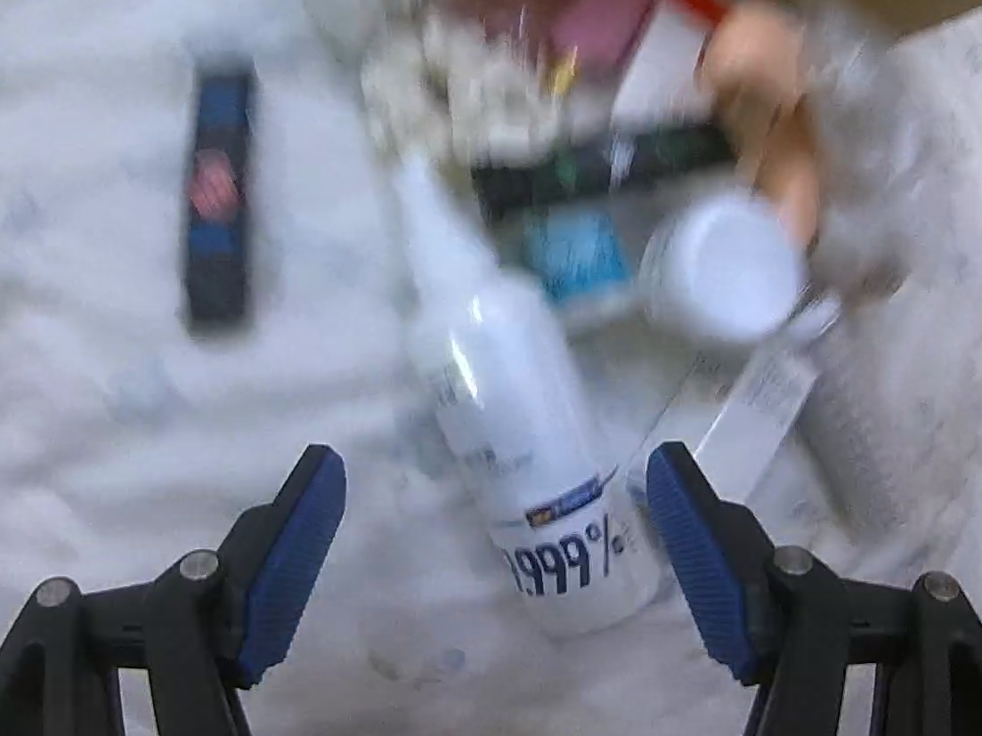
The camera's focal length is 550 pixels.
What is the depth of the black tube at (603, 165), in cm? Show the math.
Actual span ≈ 1.3 cm
Edge pixels: (597, 139), (609, 192)
Apparent span = √((609 − 597)² + (192 − 139)²) = 54 px
Depth = focal length × actual span / apparent span = 550 × 1.3 / 54 = 13.2 cm
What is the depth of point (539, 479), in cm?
11.8
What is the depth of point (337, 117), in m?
0.15
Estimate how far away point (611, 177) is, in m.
0.13
